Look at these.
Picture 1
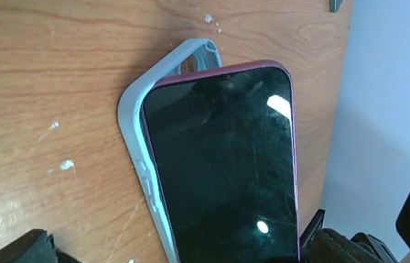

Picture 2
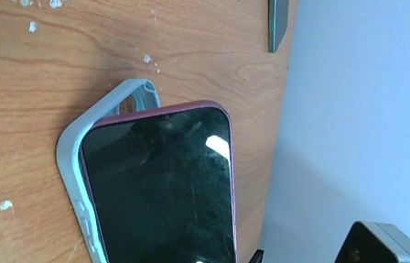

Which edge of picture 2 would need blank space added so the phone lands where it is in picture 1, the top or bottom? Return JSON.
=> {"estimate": "bottom"}
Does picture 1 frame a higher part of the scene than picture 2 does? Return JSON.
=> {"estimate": "no"}
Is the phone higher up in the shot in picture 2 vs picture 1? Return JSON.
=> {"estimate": "no"}
